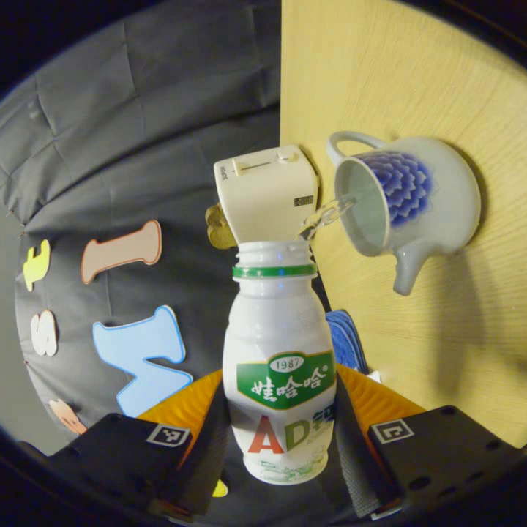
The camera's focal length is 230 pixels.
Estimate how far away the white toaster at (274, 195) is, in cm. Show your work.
Actual size ~ 14.8 cm
Edge pixels: (221, 207), (318, 187)
Apparent size = sqrt((318 - 221)**2 + (207 - 187)**2) = 99 px
Depth = focal length * actual size / apparent size = 230 * 14.8 / 99 = 34.4 cm
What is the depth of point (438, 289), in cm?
15.8
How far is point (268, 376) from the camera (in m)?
0.085
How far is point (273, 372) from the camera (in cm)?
8.5
